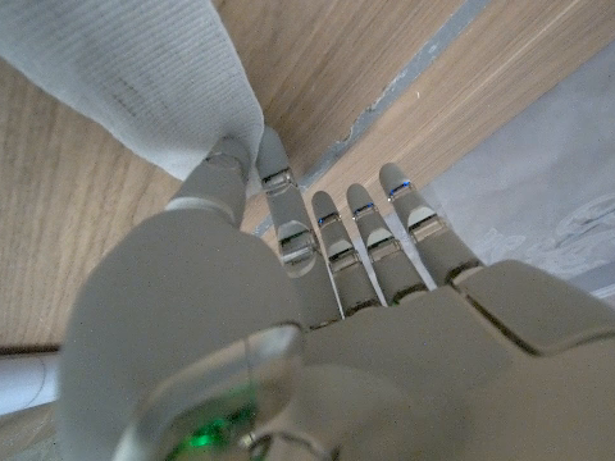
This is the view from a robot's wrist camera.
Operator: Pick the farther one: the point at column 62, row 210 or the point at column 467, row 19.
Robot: The point at column 467, row 19, I'd say.
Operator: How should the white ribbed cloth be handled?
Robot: Pinch an edge and lift gently.
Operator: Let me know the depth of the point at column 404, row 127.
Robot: Roughly 22.2 centimeters from the viewpoint.
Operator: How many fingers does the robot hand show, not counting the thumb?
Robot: The robot hand shows four fingers besides the thumb.
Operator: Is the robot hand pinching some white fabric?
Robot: Yes, the white fabric is held between the thumb and a finger.
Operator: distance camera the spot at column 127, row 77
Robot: I'd estimate 9.1 centimeters.
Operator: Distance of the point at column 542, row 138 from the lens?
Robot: Maybe 31.9 centimeters.
